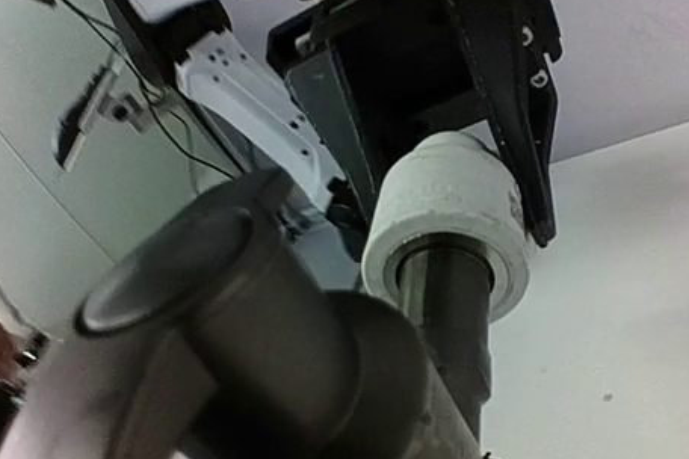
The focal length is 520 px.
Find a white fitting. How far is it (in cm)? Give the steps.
Pixel: (451, 189)
Edges: (377, 210), (526, 235)
Size in the image = √((526 - 377)² + (235 - 210)²) = 151 px
Real size ≈ 3.3 cm
Distance = focal length × real size / size in the image = 520 × 3.3 / 151 = 11.4 cm
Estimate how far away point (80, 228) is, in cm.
153.6
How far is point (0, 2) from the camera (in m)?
1.08
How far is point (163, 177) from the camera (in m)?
1.50
